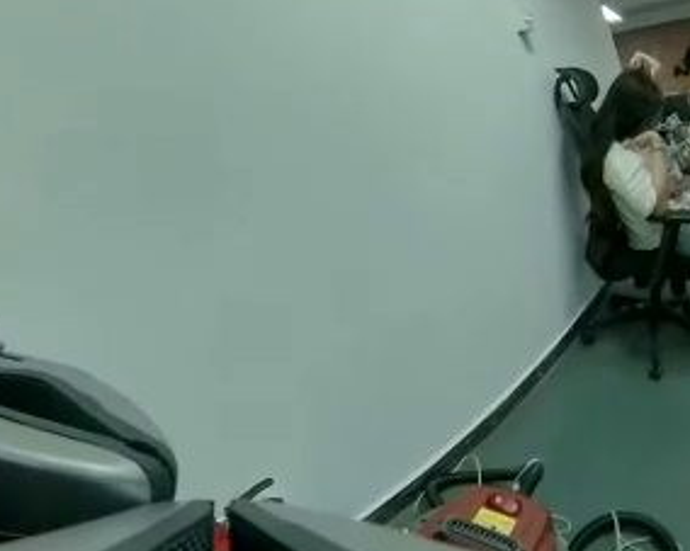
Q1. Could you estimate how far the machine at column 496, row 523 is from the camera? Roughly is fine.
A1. Approx. 0.52m

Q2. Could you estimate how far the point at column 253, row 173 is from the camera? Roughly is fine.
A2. Approx. 0.64m

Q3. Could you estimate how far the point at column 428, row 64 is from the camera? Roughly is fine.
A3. Approx. 0.95m

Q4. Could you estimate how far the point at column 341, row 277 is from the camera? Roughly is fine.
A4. Approx. 0.78m

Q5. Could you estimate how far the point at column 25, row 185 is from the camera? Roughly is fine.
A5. Approx. 0.39m

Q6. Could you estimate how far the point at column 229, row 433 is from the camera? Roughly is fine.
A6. Approx. 0.63m

